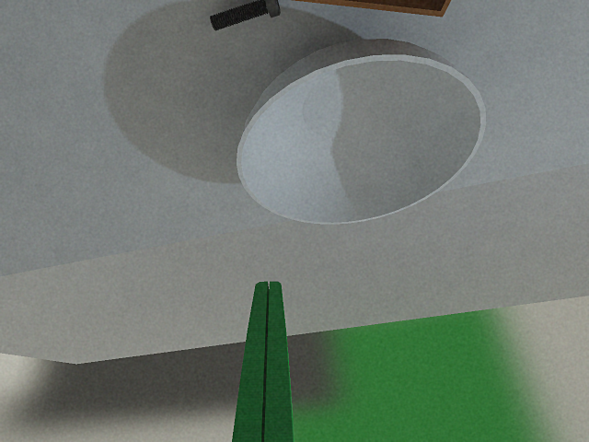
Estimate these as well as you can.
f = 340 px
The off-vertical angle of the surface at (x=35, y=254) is 90°.
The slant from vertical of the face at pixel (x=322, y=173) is 42°.
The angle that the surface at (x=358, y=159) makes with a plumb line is 50°.
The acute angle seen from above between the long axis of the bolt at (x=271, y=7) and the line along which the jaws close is 14°.
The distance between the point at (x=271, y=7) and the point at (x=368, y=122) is 0.12 m.
